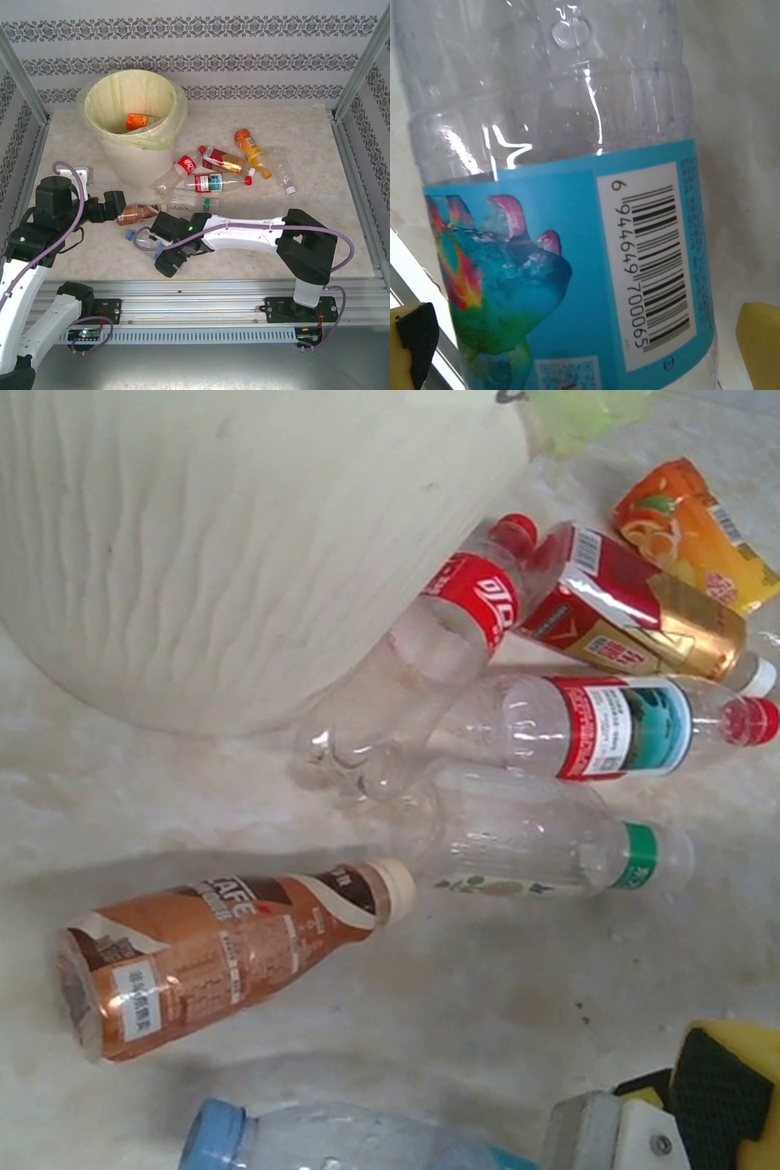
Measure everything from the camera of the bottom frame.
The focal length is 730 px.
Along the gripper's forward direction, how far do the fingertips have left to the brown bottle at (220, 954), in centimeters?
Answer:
15.4 cm from the fingertips.
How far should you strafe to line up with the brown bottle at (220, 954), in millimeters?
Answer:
My estimate is 35 mm left.
